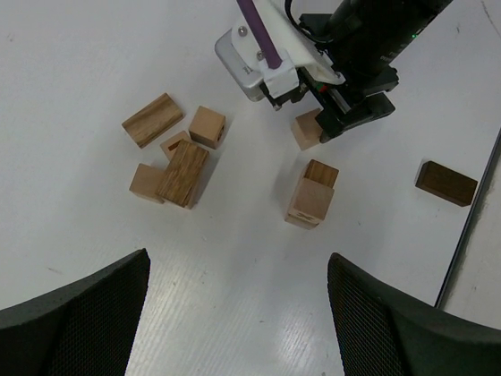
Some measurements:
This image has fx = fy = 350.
Image question: is the plain cube at [208, 124] up or down from the darker brown block at [439, 181]?
Up

So the gripper opens to 2 cm. Is the darker brown block at [439, 181] narrow enough for it?
No

In the picture, would the plain cube at [208, 124] be moved right or left to get to the darker brown block at [439, 181]?
Right

